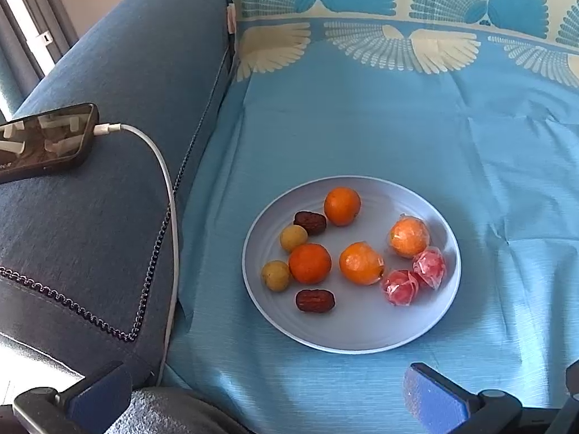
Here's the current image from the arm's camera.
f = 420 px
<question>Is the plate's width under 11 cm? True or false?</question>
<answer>false</answer>
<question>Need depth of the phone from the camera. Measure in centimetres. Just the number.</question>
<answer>30.4</answer>
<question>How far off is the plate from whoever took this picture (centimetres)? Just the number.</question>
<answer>35.2</answer>
